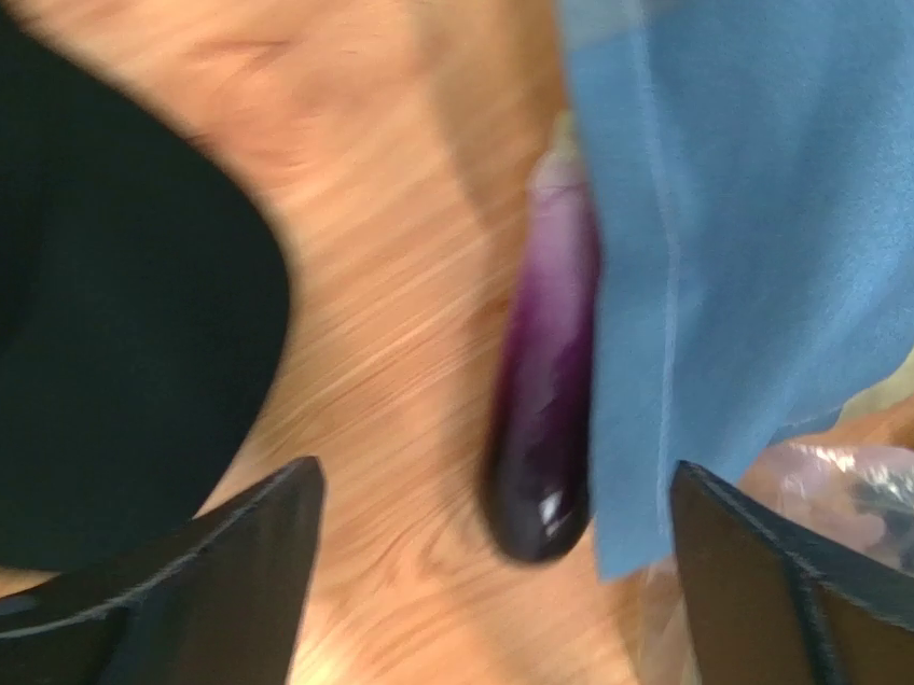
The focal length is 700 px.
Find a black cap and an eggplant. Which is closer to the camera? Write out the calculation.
Black cap: at (12, 307), depth ≈ 20.0 cm
Eggplant: at (545, 404), depth ≈ 24.5 cm
Comparison: 20.0 < 24.5
Closer: black cap
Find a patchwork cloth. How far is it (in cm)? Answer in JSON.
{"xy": [773, 210], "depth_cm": 18.5}
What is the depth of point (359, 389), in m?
0.27
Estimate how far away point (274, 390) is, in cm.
25.9
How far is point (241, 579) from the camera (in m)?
0.10
